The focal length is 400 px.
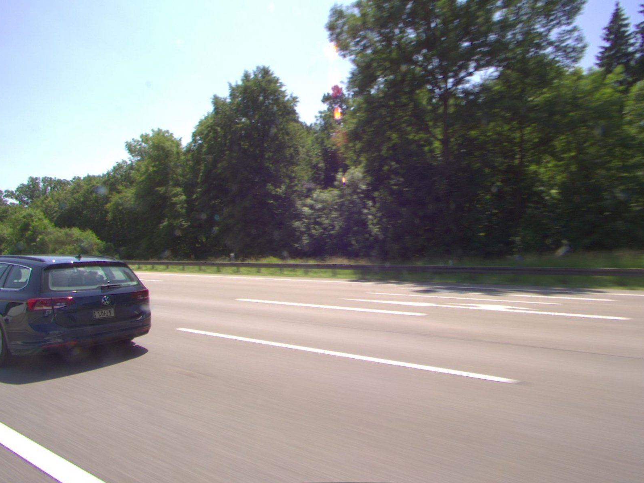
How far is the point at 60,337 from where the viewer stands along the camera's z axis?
14.6 ft

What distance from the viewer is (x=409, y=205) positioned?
3637 centimetres

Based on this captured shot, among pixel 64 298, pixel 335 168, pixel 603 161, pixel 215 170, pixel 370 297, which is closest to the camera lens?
pixel 64 298

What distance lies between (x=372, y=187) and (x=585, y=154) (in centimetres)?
1733

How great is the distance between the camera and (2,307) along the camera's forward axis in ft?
17.3

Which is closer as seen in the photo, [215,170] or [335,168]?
[335,168]

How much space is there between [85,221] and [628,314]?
76276 mm

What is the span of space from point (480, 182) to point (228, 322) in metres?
23.1

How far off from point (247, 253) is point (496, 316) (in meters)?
35.9

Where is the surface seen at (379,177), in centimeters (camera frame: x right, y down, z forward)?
(572, -608, 3902)

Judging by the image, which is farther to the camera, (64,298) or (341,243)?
(341,243)

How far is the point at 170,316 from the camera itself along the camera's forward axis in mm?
5123

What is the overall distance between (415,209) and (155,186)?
114 feet

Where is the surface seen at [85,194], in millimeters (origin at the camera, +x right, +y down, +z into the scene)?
(-39903, -7659, 69884)

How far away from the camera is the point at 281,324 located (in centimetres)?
816

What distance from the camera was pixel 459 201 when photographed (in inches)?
1099

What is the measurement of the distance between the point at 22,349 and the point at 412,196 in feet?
90.5

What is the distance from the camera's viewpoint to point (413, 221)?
98.3 ft

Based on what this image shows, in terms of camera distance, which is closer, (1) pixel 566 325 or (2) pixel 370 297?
(1) pixel 566 325

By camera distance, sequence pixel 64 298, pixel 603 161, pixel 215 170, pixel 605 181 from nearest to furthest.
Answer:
pixel 64 298 → pixel 603 161 → pixel 605 181 → pixel 215 170

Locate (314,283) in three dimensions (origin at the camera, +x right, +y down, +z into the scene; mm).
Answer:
(-327, 1878, 18241)

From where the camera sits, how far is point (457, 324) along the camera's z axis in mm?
7909

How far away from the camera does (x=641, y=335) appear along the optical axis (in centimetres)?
669
